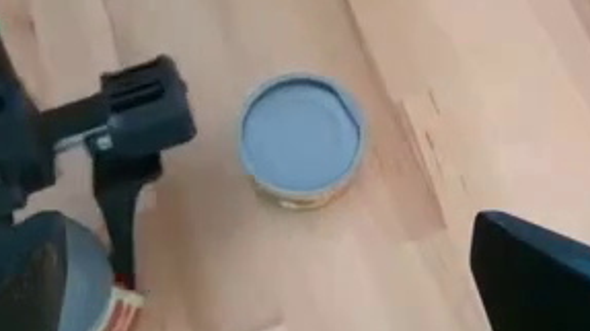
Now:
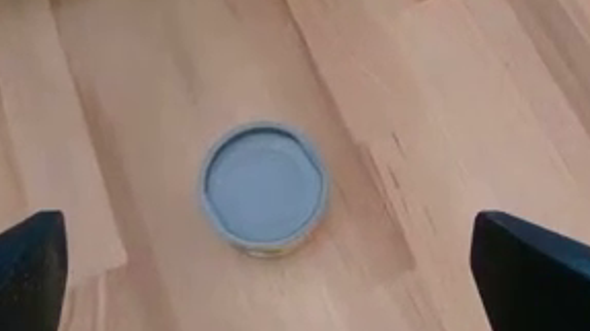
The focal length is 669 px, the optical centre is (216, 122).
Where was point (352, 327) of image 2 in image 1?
[378, 282]
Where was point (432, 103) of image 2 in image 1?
[472, 67]
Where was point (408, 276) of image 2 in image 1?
[437, 236]
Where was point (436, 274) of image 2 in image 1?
[466, 235]
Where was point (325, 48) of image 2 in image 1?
[367, 6]
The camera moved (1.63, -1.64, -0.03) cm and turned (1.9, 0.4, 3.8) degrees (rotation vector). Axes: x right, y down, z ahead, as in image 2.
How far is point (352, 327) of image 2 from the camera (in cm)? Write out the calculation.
Match in image 1: (378, 282)
Lens distortion: small
Without the rotation = (378, 282) rotated by (-1.9, -0.4, -3.8) degrees = (385, 294)
Disparity in x = 385 − 352 = 33 px
Pixels from centre = 385 − 216 = 169 px
Depth = (focal length × move right − pixels from centre × move ahead) / disparity = (669 × 1.63 − 169 × (-0.03)) / 33 = (1090.47 − (-5.07)) / 33 = 1095.54 / 33 = 33.2 cm
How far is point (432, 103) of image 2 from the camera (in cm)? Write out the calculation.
Match in image 1: (472, 67)
Lens distortion: small
Without the rotation = (472, 67) rotated by (-1.9, -0.4, -3.8) degrees = (463, 73)
Disparity in x = 463 − 432 = 31 px
Pixels from centre = 463 − 216 = 247 px
Depth = (focal length × move right − pixels from centre × move ahead) / disparity = (669 × 1.63 − 247 × (-0.03)) / 31 = (1090.47 − (-7.41)) / 31 = 1097.88 / 31 = 35.4 cm
